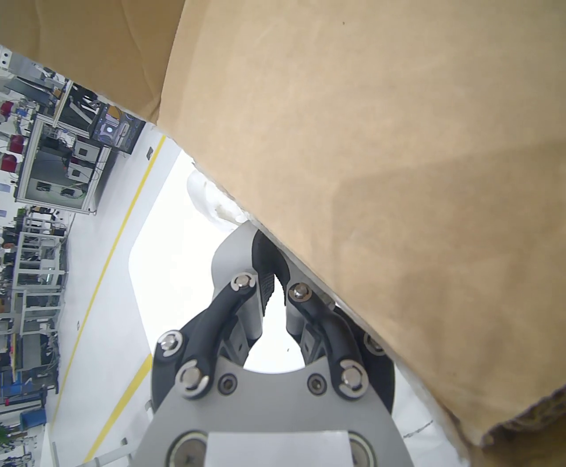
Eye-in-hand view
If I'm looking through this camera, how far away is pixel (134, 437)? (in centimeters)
156 centimeters.

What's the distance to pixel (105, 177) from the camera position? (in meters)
2.81 meters.

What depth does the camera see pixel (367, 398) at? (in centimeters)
6 centimeters.

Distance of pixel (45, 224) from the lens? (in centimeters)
403 centimeters.

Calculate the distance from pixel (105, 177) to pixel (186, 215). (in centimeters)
332 centimeters.

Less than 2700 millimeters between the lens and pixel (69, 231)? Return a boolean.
False

